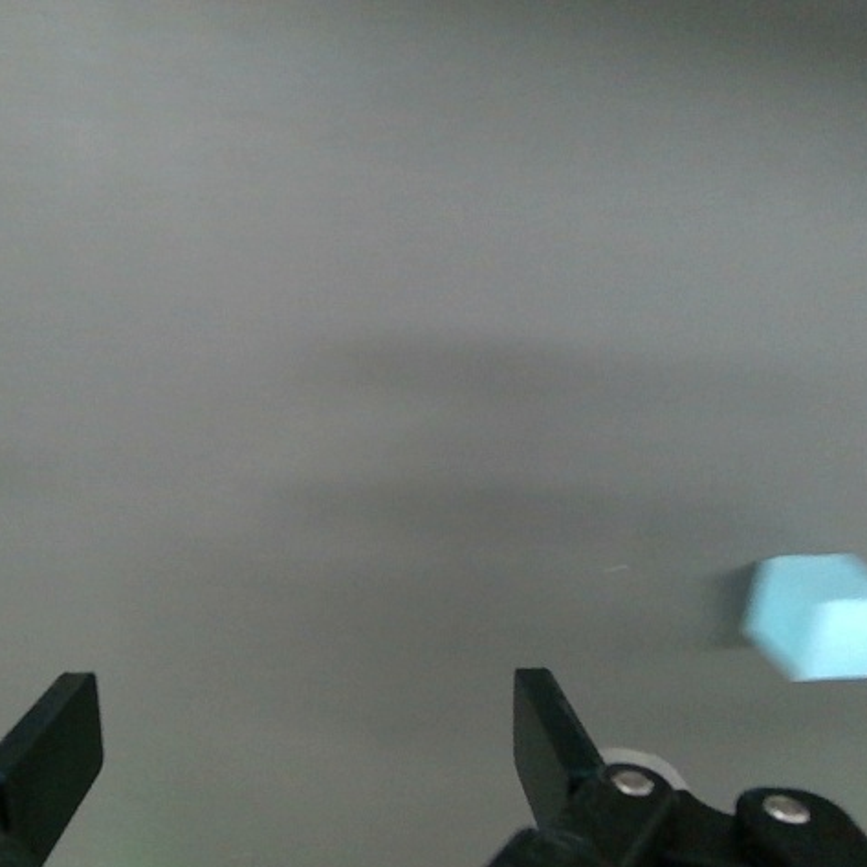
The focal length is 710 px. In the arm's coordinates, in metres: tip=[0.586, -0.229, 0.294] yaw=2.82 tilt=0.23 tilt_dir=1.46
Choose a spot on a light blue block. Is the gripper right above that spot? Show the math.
Light blue block: pixel (827, 618)
Spot straight below the gripper: (312, 398)
Gap right in the image ≈ 0.333 m
Gap up in the image ≈ -0.147 m
Image right, in the arm's axes = (cos(yaw), sin(yaw)) = (cos(2.82), sin(2.82)) = (-0.949, 0.316)
Image up, in the arm's axes = (-sin(yaw), cos(yaw)) = (-0.316, -0.949)
Move = gap right × image right + gap up × image up = 0.333 × (-0.949, 0.316) + (-0.147) × (-0.316, -0.949) = (-0.270, 0.245) m
Target = tip + move = (0.586, -0.229) + (-0.270, 0.245) = (0.316, 0.016) m
Distance to move = √((-0.270)² + 0.245²) = 0.365 m
Lined up (within 0.02 m)? 0.365 ≥ 0.02, so no
